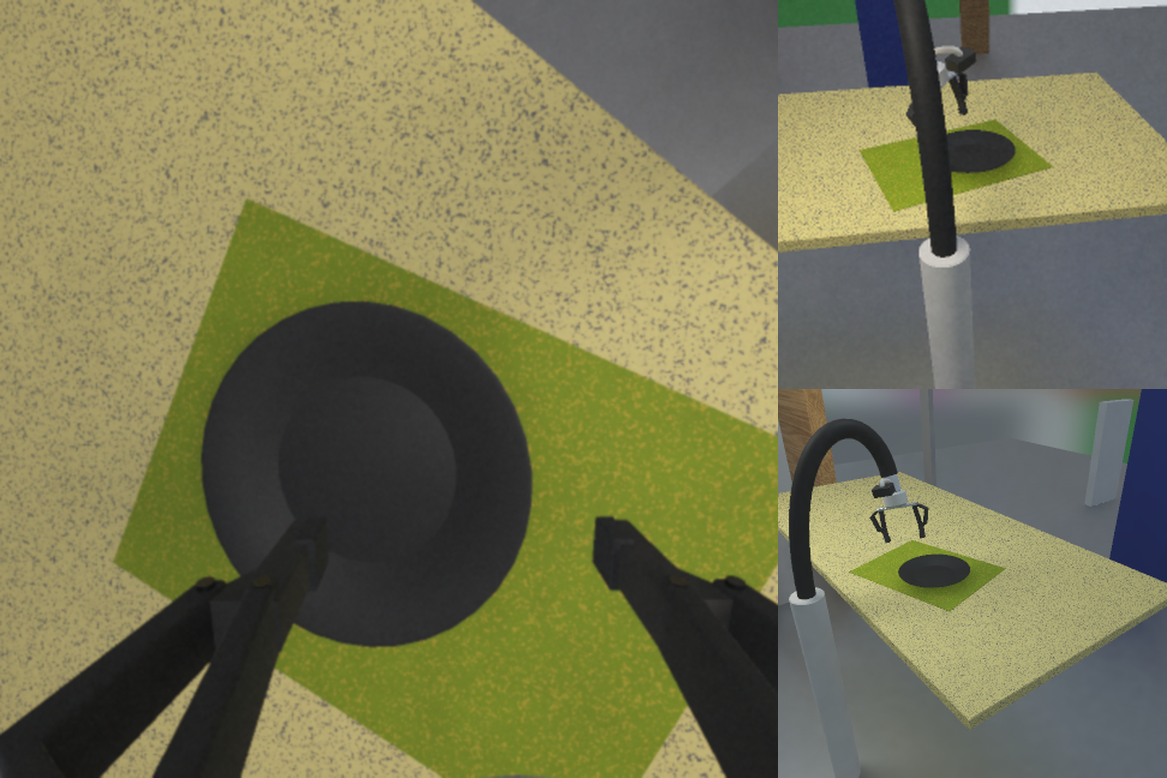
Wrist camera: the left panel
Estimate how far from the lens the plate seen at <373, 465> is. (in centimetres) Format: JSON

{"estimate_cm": 28.2}

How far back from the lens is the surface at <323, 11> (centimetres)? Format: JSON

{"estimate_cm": 27.8}

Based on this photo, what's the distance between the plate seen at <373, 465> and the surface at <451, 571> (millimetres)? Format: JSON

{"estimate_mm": 81}

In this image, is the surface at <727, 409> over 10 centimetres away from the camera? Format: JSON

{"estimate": true}

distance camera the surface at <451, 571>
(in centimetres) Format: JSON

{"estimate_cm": 26.1}

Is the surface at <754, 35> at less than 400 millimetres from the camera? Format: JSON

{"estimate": false}

